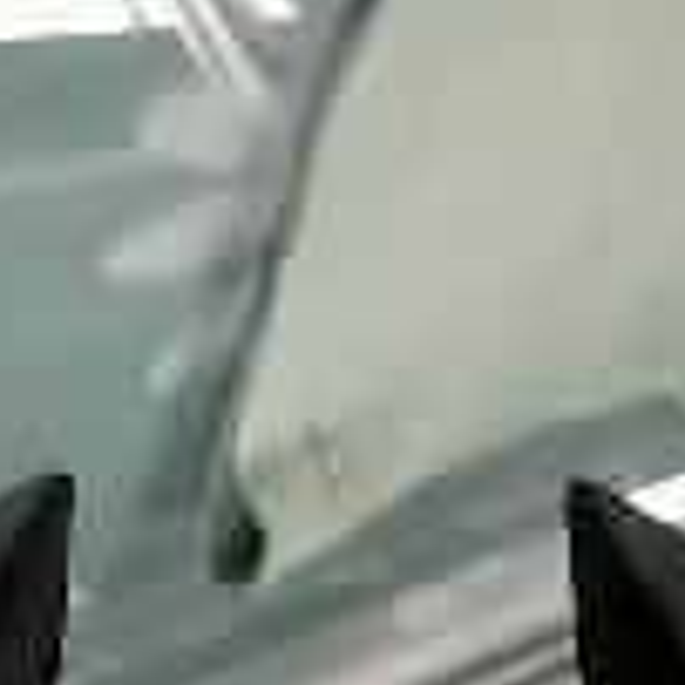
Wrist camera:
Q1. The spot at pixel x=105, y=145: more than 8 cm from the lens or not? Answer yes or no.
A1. Yes.

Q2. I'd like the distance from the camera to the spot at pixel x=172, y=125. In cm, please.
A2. Approximately 19.1 cm.

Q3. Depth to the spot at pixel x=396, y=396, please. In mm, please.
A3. Approximately 271 mm.

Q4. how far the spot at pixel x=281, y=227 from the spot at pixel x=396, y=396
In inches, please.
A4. Approximately 2.4 in.

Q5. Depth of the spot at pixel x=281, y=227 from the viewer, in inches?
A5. Approximately 8.6 in.

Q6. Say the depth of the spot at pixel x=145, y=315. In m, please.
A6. Approximately 0.215 m.

